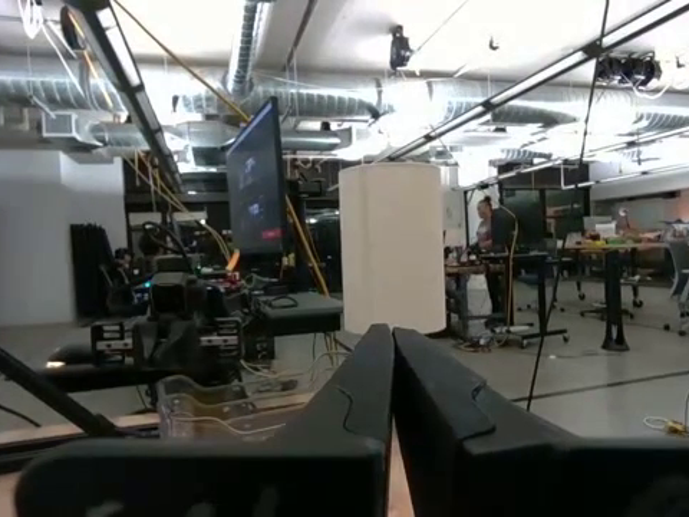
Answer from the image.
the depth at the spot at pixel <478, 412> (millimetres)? The depth is 64 millimetres.
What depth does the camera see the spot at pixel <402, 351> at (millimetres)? It's 90 millimetres away.
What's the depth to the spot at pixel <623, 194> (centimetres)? 549.2 centimetres, roughly.
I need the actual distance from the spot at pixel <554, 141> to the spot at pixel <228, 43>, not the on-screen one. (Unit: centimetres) Roughly 389.8 centimetres in a straight line.
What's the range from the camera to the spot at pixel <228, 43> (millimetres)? It's about 4054 millimetres away.
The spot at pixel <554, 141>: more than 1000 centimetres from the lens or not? no
